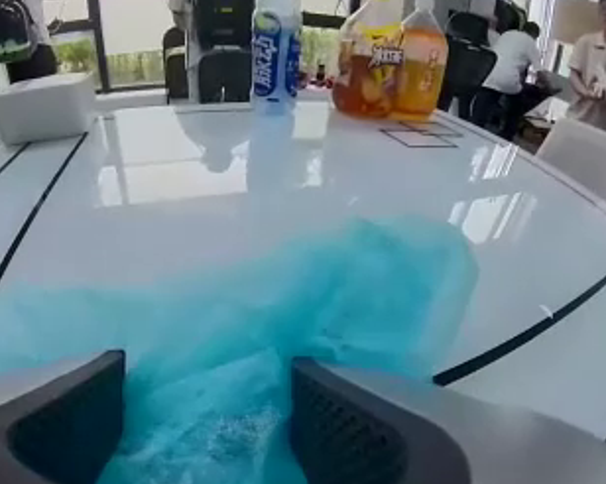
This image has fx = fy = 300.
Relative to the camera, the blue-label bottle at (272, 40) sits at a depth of 36 cm.
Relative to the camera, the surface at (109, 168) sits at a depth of 23 cm.
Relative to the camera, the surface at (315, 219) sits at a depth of 22 cm.
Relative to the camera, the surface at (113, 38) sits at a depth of 197 cm.
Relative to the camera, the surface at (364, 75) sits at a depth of 43 cm.
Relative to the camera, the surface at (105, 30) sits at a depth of 189 cm.
